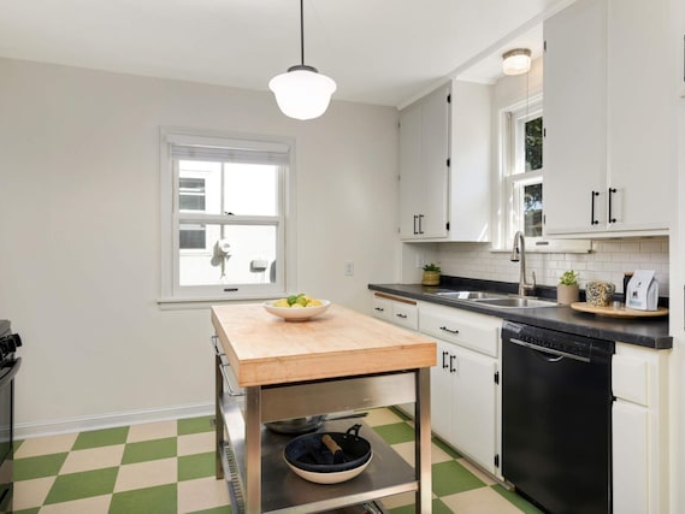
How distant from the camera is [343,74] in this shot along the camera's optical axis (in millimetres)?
3338

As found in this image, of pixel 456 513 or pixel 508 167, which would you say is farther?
pixel 508 167

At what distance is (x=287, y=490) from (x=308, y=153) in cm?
277

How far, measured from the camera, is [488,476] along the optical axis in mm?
2534

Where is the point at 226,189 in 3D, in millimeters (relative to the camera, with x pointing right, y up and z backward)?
(-913, 533, -3646)

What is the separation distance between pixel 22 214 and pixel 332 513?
2746mm

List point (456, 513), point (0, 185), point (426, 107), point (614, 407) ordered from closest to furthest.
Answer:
point (614, 407) → point (456, 513) → point (0, 185) → point (426, 107)

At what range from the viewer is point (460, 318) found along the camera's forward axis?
2724mm

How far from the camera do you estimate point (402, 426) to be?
3262mm

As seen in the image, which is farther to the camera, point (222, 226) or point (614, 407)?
point (222, 226)

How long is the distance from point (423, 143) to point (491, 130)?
54 cm

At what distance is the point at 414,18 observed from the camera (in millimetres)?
2545

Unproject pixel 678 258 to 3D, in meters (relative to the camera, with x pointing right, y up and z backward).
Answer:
(1.19, 0.00, -1.63)

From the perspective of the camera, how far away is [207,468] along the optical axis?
265cm

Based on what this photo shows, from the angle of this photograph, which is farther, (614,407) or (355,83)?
(355,83)

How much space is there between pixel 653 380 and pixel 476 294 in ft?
5.71

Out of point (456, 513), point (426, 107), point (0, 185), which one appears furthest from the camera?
point (426, 107)

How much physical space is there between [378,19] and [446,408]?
91.5 inches

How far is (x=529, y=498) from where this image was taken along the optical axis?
226 cm

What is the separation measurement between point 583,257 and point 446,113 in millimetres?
1406

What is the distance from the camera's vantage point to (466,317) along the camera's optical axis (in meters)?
2.67

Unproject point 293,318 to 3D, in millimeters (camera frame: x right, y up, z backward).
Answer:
(-202, -251, -1887)

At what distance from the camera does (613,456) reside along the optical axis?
177cm
